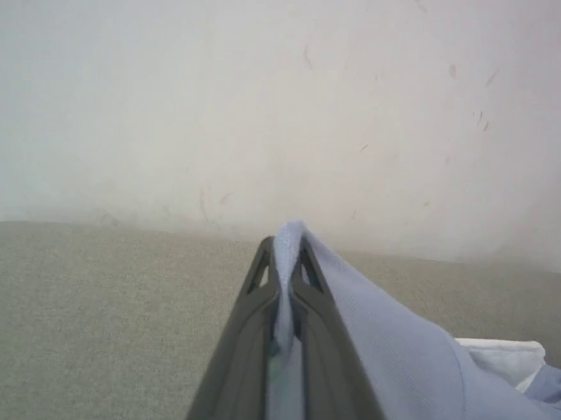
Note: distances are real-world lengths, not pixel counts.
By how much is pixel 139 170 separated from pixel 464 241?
60.1 cm

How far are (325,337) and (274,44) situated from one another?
396 millimetres

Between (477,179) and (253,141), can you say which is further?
(477,179)

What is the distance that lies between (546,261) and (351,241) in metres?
0.456

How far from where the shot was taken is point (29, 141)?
1.465ft

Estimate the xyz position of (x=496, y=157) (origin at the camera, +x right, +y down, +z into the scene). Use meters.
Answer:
(0.353, -0.086, 0.491)

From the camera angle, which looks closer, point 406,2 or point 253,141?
point 406,2

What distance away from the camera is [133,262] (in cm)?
36.6

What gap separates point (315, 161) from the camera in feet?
1.592

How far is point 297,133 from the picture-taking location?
457 mm

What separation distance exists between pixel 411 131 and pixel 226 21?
0.297m

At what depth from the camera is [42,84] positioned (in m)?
0.401

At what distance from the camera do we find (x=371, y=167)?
1.622 feet

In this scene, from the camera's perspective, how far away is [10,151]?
45.4cm

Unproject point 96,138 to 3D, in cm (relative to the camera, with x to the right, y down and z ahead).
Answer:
(-26.1, -10.1, 44.9)

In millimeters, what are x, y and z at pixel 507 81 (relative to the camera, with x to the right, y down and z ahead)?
(323, -183, 418)

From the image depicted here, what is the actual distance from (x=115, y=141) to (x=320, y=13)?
12.90 inches

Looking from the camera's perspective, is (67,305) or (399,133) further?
(399,133)

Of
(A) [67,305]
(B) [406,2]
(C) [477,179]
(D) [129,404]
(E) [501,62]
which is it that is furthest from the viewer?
(C) [477,179]

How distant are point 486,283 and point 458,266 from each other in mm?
47

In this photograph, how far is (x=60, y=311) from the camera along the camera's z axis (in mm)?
296

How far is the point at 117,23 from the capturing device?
0.365m

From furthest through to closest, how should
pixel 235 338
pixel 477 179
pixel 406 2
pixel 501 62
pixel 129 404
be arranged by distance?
pixel 477 179
pixel 501 62
pixel 406 2
pixel 129 404
pixel 235 338
